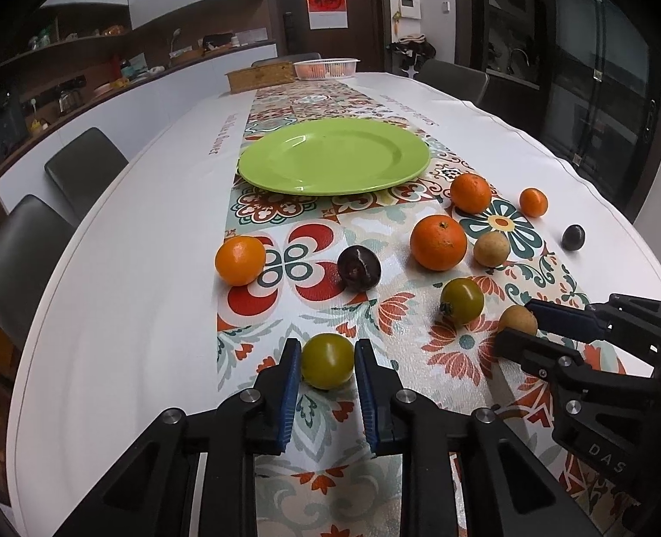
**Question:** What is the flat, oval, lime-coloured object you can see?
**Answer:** A green plate

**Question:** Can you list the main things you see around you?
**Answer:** Plate, orange fruits, green and dark tomatoes, small brown round items, basket, wooden box, chairs

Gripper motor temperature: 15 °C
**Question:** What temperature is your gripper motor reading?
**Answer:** My gripper motor is reading 15 °C.

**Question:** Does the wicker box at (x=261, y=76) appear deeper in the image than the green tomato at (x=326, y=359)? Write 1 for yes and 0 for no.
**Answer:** 1

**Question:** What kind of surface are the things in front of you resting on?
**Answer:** A white-covered table with a patterned runner

